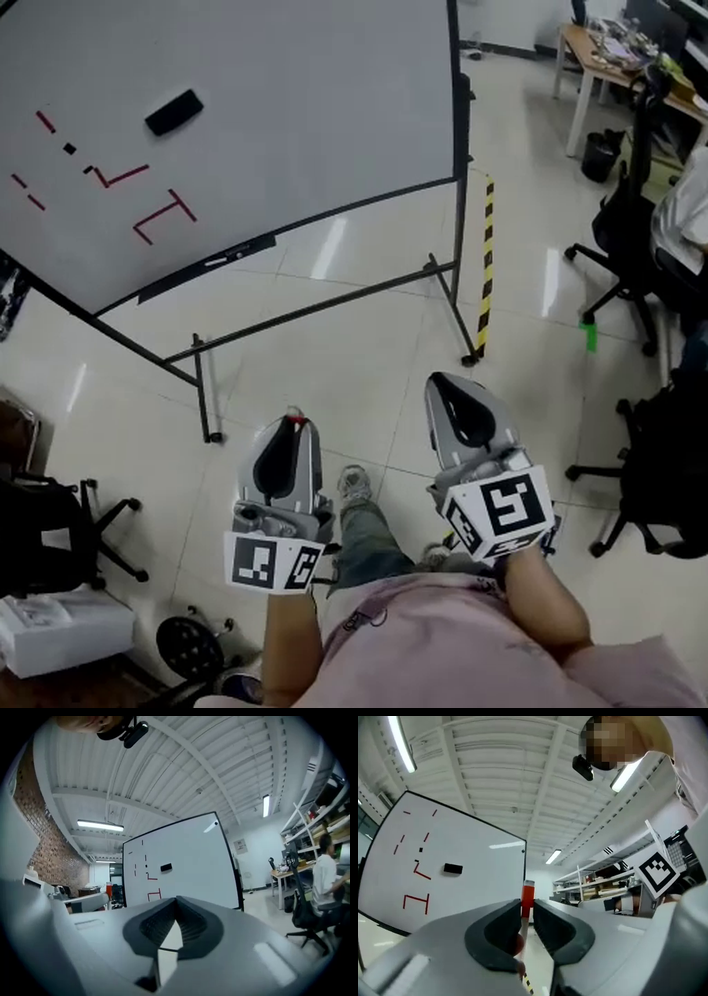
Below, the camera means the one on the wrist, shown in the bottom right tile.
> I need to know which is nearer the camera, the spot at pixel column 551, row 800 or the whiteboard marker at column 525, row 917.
The whiteboard marker at column 525, row 917.
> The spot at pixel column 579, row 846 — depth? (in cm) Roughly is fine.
368 cm.
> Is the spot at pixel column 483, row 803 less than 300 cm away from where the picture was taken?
Yes.
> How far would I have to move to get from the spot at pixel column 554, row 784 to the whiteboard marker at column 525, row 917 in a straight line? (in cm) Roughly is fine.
206 cm.
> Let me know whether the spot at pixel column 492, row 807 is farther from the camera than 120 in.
No.
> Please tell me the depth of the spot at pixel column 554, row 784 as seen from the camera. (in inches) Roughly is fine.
61 in.
